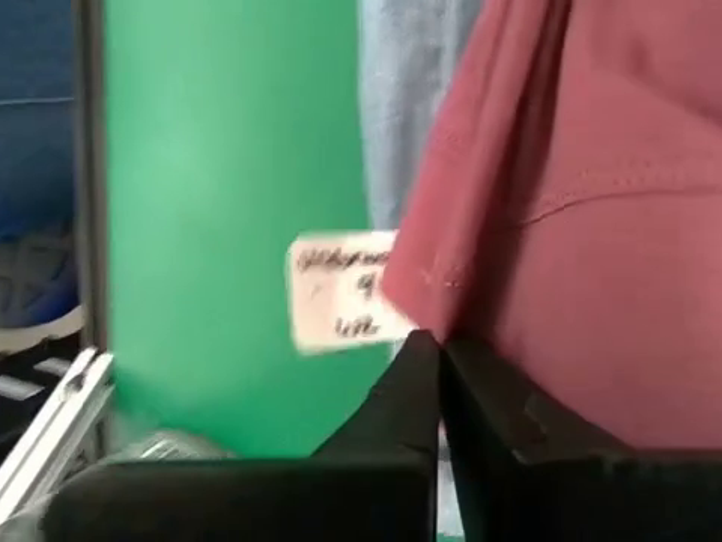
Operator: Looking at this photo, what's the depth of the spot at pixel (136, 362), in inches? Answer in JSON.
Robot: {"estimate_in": 10.4}
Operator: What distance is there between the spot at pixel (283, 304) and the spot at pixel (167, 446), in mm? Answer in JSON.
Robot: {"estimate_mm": 100}
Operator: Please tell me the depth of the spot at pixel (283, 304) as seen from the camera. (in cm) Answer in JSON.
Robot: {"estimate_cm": 22.5}
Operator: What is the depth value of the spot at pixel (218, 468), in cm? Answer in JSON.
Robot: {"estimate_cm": 3.5}
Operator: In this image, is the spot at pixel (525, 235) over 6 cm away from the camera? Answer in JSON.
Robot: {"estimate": true}
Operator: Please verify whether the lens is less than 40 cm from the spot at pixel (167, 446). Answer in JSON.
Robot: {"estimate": true}
